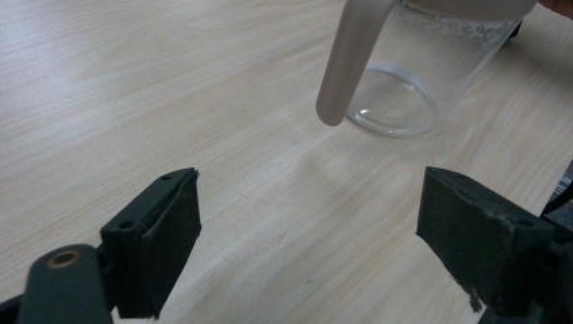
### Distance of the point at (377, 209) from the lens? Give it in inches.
approximately 6.0 inches

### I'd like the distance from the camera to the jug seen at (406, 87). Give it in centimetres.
approximately 15.7 centimetres

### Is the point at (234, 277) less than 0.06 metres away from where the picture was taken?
no

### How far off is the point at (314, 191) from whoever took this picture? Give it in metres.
approximately 0.154 metres

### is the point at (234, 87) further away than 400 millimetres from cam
no

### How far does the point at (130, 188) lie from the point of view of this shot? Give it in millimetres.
approximately 143 millimetres

